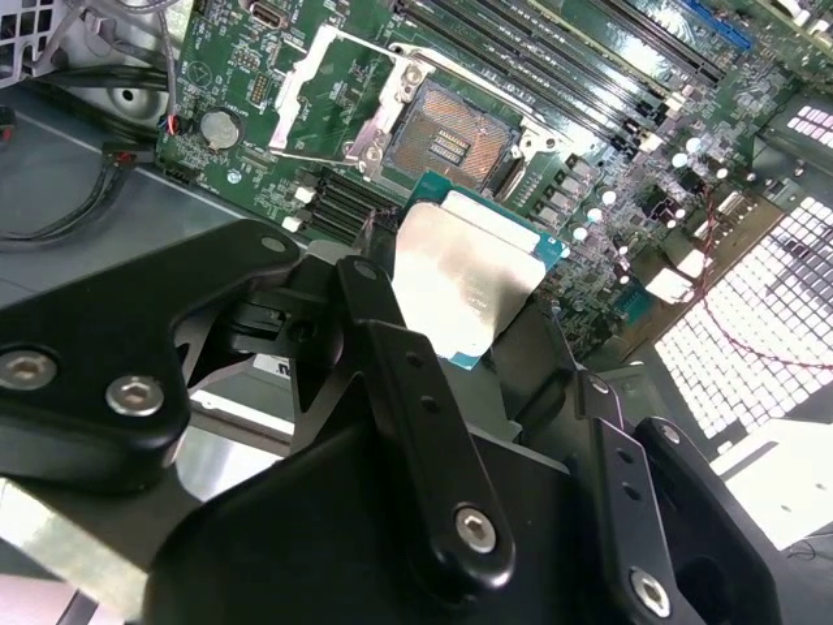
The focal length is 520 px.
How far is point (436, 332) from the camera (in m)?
0.157
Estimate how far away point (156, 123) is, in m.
0.294
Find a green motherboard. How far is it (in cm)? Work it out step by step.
Position in the image: (591, 116)
Edge pixels: (176, 177), (747, 177)
Size in the image = 747 − 176 = 571 px
Physical size ≈ 32.0 cm
Distance from the camera = focal length × physical size ÷ size in the image = 520 × 32.0 ÷ 571 = 29.1 cm
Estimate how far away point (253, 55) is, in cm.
25.8
